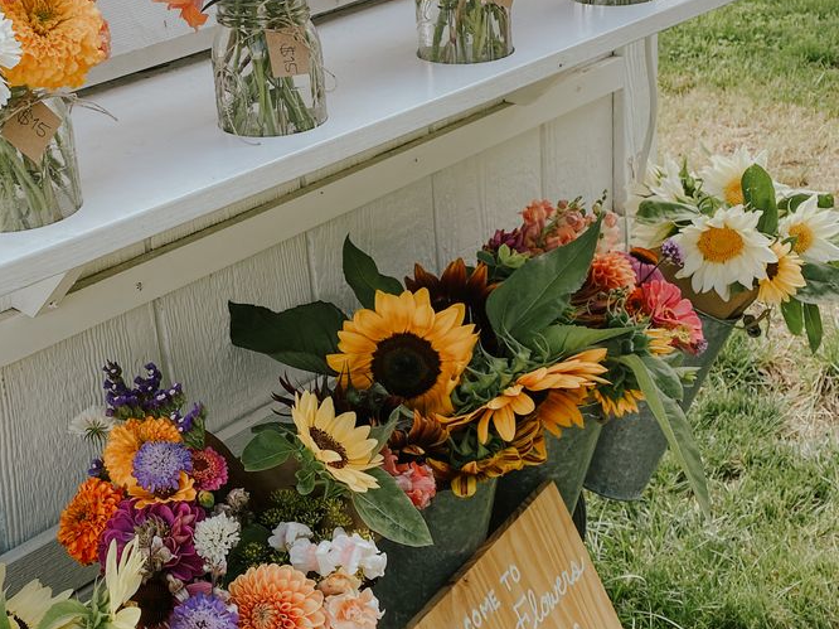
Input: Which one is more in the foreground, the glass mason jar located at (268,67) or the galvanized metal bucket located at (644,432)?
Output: the glass mason jar
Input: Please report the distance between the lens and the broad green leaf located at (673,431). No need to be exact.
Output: 2.0 m
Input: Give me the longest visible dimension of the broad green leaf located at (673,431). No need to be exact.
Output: 0.2 m
